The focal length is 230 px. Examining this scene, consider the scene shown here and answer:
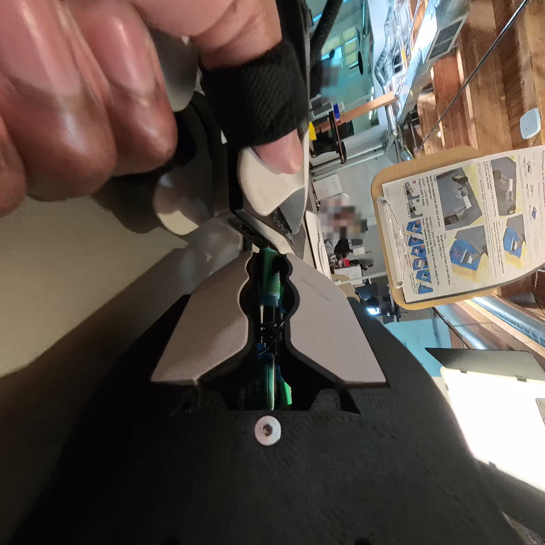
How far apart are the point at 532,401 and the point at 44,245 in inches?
28.93

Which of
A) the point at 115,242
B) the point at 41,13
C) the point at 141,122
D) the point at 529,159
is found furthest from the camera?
the point at 529,159

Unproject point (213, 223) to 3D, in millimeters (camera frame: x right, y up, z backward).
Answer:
(-46, 38, -178)

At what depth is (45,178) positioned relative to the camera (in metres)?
0.049

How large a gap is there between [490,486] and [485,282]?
45.0cm

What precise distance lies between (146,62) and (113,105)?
0.041 ft

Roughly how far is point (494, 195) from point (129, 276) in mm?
700

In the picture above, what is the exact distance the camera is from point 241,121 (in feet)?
0.231

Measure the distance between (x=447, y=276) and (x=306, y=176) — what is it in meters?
0.554

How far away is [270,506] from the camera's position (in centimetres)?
4.0

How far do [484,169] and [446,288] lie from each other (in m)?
0.266

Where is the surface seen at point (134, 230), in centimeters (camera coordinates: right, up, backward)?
(-6.9, 2.1, -11.4)

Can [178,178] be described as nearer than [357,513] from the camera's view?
No

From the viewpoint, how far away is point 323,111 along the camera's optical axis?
10.826 ft

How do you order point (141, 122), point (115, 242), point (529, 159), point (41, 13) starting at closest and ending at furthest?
point (41, 13) < point (141, 122) < point (115, 242) < point (529, 159)

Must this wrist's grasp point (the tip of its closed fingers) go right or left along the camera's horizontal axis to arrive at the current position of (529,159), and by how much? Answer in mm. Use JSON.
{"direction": "right", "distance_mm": 597}

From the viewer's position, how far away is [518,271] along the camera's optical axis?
0.525 m

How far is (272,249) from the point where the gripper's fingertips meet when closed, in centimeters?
0.7

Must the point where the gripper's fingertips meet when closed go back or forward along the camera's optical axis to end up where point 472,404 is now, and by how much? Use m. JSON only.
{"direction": "forward", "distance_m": 0.414}

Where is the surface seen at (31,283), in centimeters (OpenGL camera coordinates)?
(-8.0, -0.4, -7.6)

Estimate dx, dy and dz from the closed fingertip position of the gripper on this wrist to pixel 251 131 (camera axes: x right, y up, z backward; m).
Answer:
(-0.006, 0.036, 0.073)

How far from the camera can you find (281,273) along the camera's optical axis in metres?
0.126

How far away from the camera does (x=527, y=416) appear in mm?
452

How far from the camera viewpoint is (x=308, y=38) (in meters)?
0.085

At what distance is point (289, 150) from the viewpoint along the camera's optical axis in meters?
0.086

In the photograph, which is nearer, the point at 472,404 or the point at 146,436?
the point at 146,436

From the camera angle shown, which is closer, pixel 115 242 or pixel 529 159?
pixel 115 242
